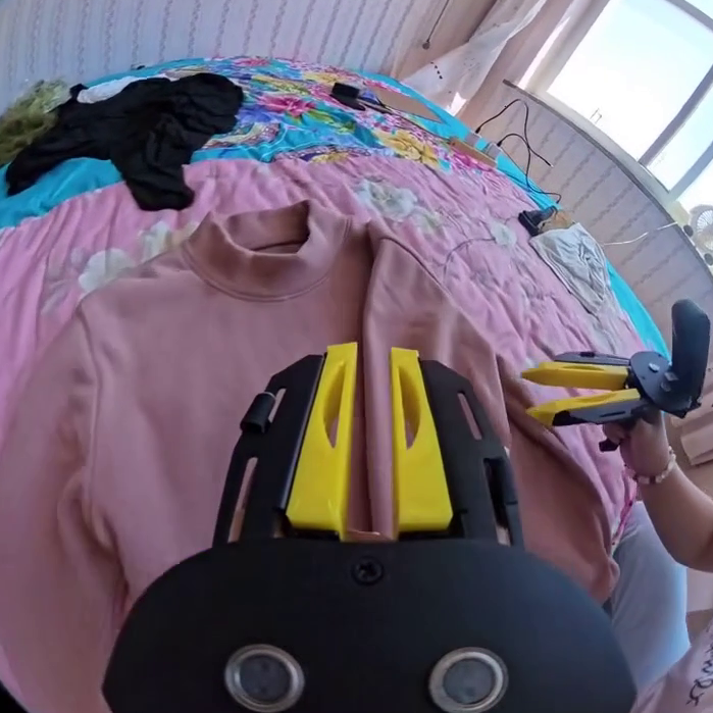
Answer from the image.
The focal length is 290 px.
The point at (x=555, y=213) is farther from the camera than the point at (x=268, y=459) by 24.6in.
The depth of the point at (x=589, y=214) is 44.4in.
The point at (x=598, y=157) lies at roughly 37.2in from the camera.
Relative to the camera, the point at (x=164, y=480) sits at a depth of 7.7in.
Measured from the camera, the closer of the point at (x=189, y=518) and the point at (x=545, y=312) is the point at (x=189, y=518).
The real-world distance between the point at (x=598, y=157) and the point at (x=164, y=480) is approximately 78.0in.
